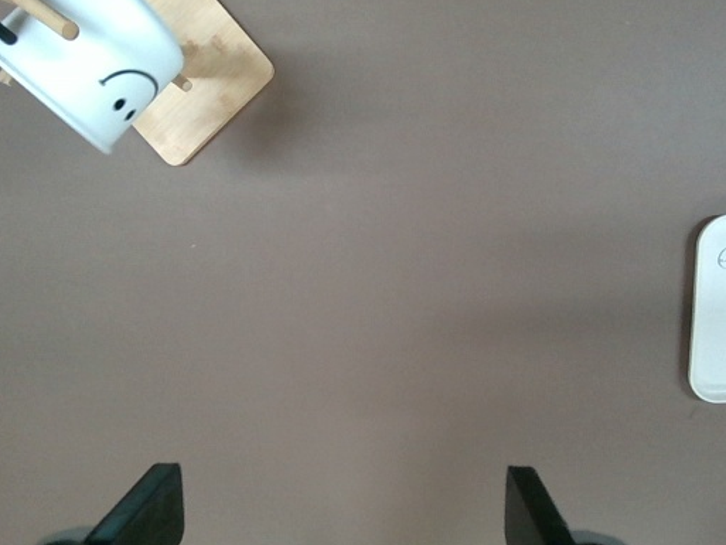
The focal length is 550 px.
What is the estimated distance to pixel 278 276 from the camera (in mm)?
643

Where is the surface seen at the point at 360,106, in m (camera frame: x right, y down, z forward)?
(-0.003, -0.181, 0.606)

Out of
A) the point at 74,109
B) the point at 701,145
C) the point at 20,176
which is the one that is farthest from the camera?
the point at 20,176

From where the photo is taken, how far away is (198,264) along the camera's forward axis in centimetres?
64.6

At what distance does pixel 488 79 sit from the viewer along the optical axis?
23.31 inches

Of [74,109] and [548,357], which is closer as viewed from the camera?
[74,109]

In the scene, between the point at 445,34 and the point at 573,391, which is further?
the point at 573,391

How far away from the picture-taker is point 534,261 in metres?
0.620

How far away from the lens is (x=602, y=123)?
1.940 feet

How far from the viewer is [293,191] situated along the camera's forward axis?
0.625 m

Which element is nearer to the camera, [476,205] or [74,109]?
[74,109]

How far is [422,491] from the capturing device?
674mm

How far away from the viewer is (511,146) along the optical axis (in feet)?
1.974

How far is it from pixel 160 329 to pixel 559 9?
0.574m

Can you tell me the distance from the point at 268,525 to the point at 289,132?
0.489 meters

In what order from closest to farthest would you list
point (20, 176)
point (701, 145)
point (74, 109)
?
point (74, 109) → point (701, 145) → point (20, 176)

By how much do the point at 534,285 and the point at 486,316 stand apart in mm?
65

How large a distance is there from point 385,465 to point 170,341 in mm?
302

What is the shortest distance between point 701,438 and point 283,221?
561mm

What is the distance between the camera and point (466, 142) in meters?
0.604

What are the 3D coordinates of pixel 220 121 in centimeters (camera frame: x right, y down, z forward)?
(-15.6, -16.5, 60.8)

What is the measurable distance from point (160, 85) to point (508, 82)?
373mm

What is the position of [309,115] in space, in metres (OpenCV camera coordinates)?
(-0.059, -0.173, 0.611)
